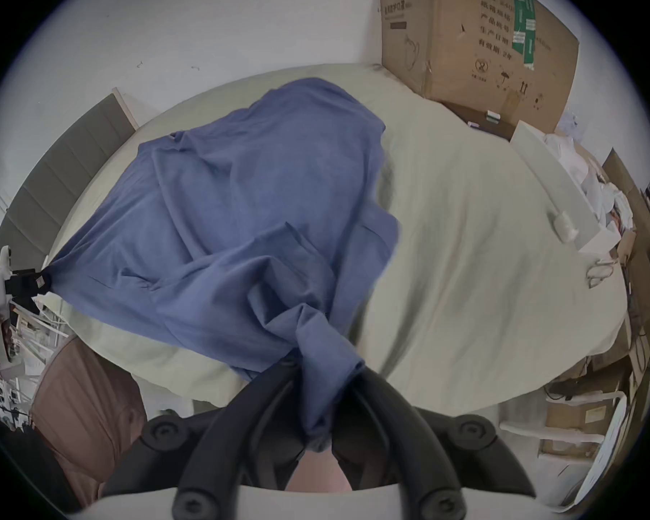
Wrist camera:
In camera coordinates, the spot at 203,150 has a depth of 10.4 inches.
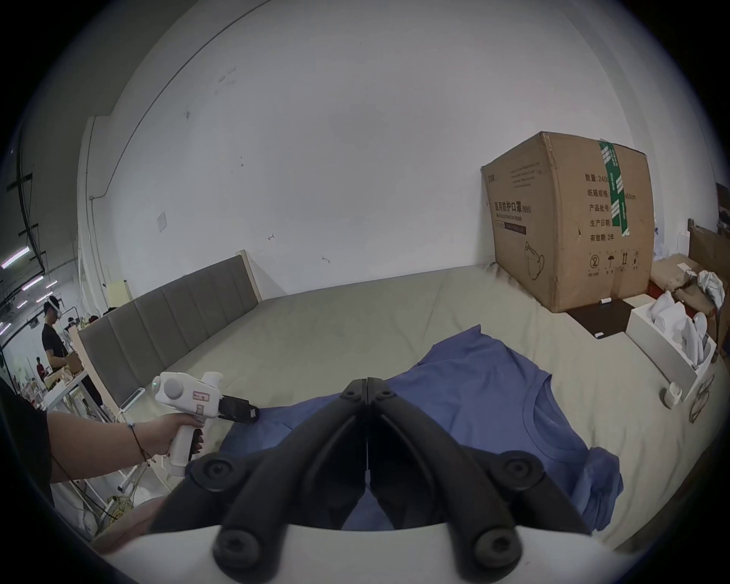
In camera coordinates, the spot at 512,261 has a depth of 30.0 inches.
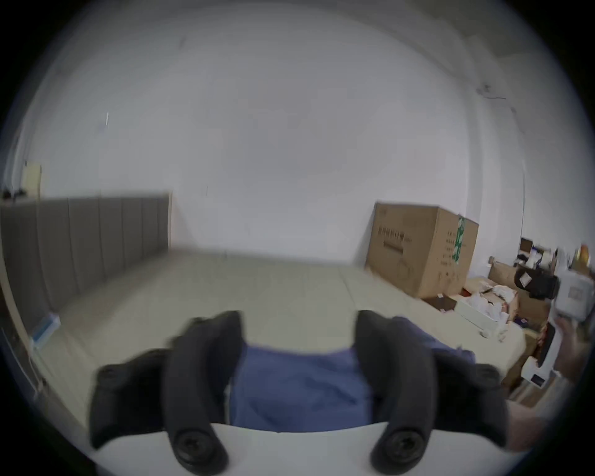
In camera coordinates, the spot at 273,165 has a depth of 44.3 inches.
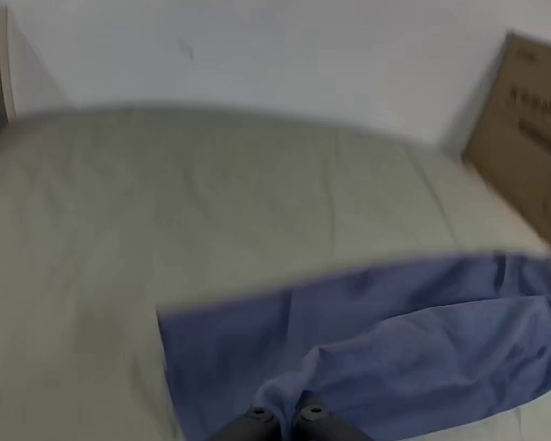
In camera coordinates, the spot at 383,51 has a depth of 29.9 inches.
